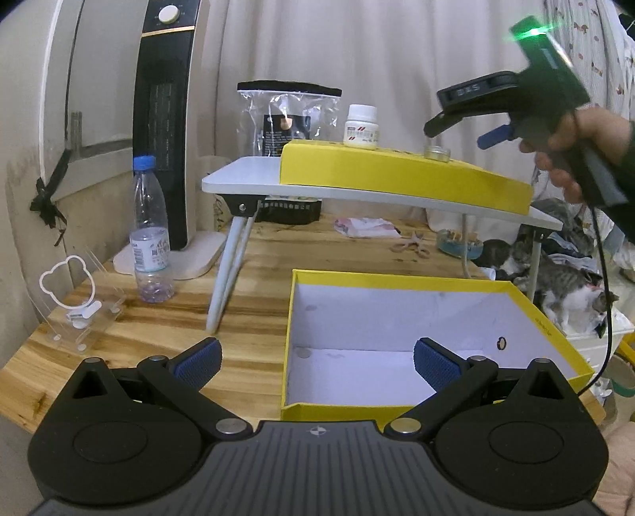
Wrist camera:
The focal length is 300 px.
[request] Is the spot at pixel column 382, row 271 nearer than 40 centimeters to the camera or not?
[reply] No.
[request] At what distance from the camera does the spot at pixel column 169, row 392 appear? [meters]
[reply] The depth is 0.070 meters.
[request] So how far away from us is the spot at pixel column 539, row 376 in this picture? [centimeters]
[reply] Looks like 7.2 centimeters.
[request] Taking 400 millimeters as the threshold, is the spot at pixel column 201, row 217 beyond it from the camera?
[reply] Yes.
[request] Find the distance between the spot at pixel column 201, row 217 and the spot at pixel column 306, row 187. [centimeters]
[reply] Looks like 48.1 centimeters.
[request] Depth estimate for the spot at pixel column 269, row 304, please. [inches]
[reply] Close to 18.0 inches.
